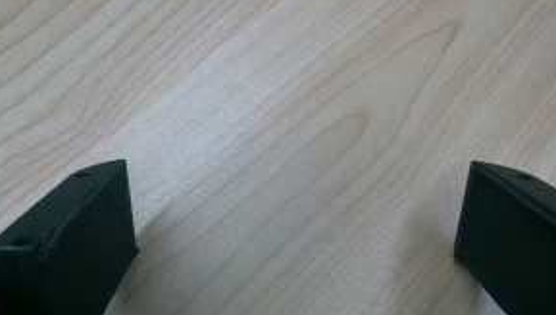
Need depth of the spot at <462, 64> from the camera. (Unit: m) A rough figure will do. 0.13 metres, roughly.
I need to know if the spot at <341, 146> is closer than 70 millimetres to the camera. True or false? False
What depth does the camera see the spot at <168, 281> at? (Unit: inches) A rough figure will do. 4 inches, roughly.
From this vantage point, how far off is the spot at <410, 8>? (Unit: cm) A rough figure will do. I'd estimate 14 centimetres.
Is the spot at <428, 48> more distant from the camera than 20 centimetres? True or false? False
